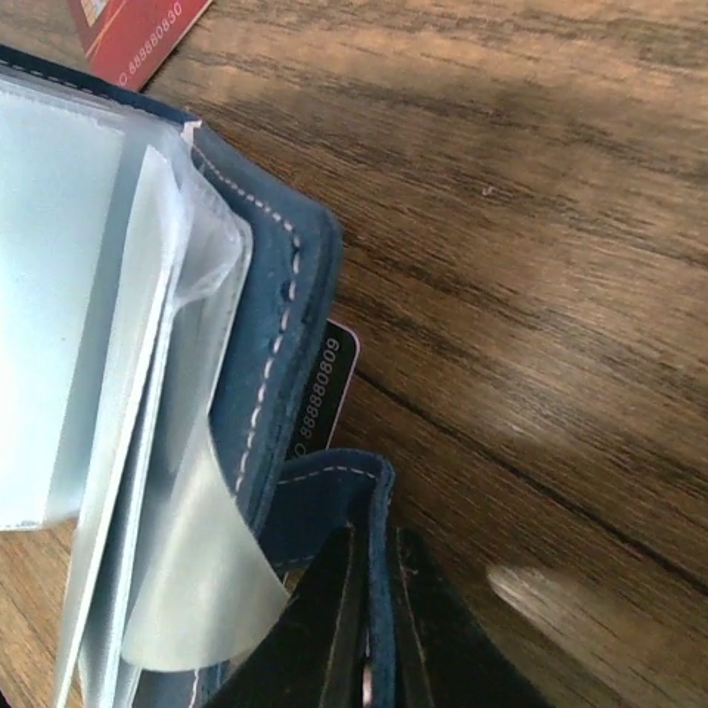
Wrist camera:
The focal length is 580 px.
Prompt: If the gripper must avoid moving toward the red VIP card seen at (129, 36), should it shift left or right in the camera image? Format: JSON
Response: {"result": "right"}

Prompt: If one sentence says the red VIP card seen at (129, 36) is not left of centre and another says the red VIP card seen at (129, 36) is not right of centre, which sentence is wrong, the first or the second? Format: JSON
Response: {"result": "the first"}

